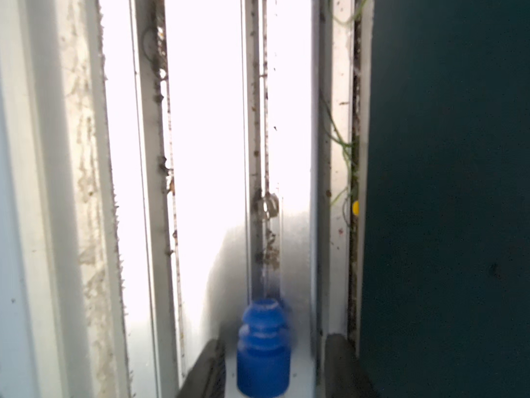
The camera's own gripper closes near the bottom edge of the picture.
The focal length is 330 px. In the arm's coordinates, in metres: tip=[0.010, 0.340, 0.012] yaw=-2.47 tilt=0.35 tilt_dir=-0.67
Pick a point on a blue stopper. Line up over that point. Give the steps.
Blue stopper: at (262, 334)
Where the gripper would land: (269, 360)
Offset right in the picture ≈ -0.001 m
Offset up in the picture ≈ 0.012 m
Picture right, in the arm's axes = (cos(yaw), sin(yaw)) = (cos(-2.47), sin(-2.47)) = (-0.783, -0.622)
Picture up, in the arm's axes = (-sin(yaw), cos(yaw)) = (0.622, -0.783)
Move = offset right × picture right + offset up × picture up = -0.001 × (-0.783, -0.622) + 0.012 × (0.622, -0.783) = (0.008, -0.009) m
Goal = tip + move = (0.010, 0.340) + (0.008, -0.009) = (0.018, 0.331) m
Length of the move = √(0.008² + (-0.009)²) = 0.012 m
Lined up before moving (within 0.02 m)? 0.012 < 0.02, so yes
